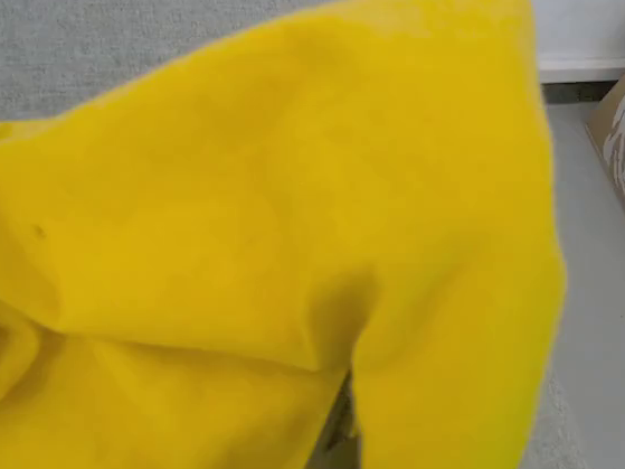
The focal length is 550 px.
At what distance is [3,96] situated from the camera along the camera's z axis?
198 millimetres

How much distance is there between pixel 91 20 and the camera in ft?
0.743

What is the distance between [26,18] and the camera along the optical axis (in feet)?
0.724

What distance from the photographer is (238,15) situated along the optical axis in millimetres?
248

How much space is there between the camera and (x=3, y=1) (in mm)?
223

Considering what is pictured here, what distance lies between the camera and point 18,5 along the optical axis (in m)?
0.224
